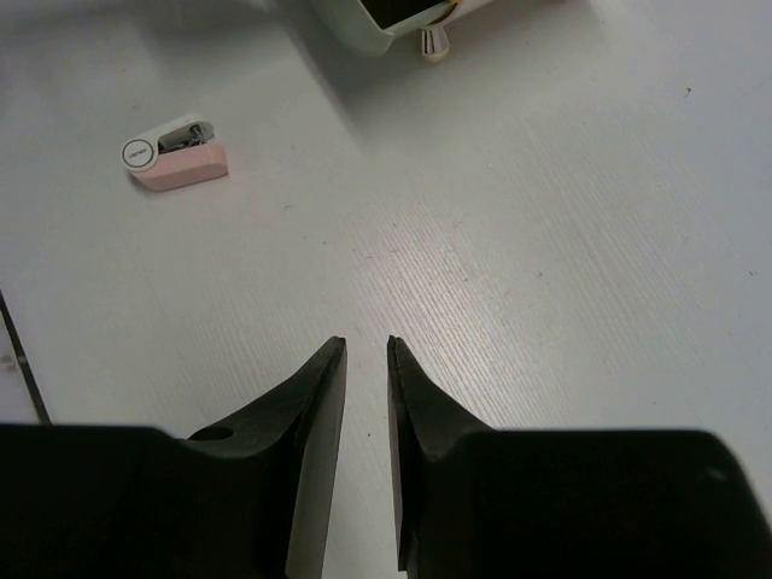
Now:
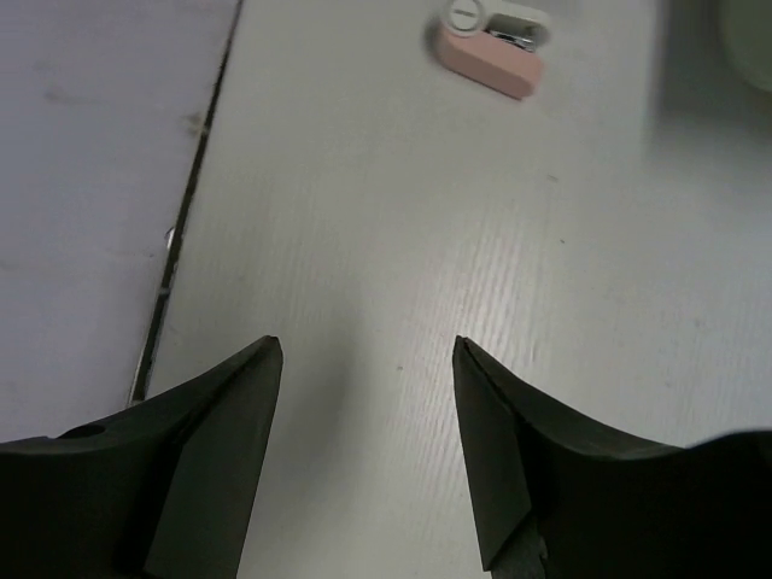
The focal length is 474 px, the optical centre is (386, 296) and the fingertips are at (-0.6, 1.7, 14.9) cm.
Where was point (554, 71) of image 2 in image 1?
[234, 142]
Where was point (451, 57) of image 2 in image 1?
[155, 184]
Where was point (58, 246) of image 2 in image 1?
out of view
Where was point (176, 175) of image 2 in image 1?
[21, 405]
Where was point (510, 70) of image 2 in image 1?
[198, 165]
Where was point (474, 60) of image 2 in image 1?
[170, 176]
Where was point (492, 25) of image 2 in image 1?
[164, 146]
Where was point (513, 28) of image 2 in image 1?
[180, 137]
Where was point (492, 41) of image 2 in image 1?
[172, 155]
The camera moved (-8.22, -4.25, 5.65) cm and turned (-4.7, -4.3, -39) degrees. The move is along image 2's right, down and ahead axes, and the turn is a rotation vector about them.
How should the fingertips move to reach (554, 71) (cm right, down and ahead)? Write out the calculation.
Match in image 1: (234, 142)
Lens distortion: small
Without the rotation = (234, 142) rotated by (4.7, 4.3, 39) degrees = (411, 51)
Parallax in x = 411 - 554 = -143 px
Pixels from centre = 411 - 386 = 25 px
Depth = (focal length · move right - pixels from centre · move ahead) / parallax = (474 · (-8.22) - 25 · 5.65) / (-143) = (-3896.28 - 141.25) / (-143) = -4037.53 / (-143) = 28.2 cm
Right of the camera ≈ 10.1 cm
Down from the camera ≈ -13.6 cm
Offset = (right, down, depth) - fingertips = (10.1, -13.6, 28.2) - (-0.6, 1.7, 14.9) = (10.7, -15.3, 13.3) cm
If I closed now, would that point be between the fingertips? no
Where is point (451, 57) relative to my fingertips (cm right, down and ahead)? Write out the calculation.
Match in image 1: (155, 184)
Lens distortion: small
Without the rotation = (155, 184) rotated by (4.7, 4.3, 39) degrees = (322, 37)
Parallax in x = 322 - 451 = -129 px
Pixels from centre = 322 - 386 = -64 px
Depth = (focal length · move right - pixels from centre · move ahead) / parallax = (474 · (-8.22) - (-64) · 5.65) / (-129) = (-3896.28 - (-361.6)) / (-129) = -3534.68 / (-129) = 27.4 cm
Right of the camera ≈ 3.8 cm
Down from the camera ≈ -14.0 cm
Offset = (right, down, depth) - fingertips = (3.8, -14.0, 27.4) - (-0.6, 1.7, 14.9) = (4.4, -15.7, 12.5) cm
If I closed now, would that point be between the fingertips? no
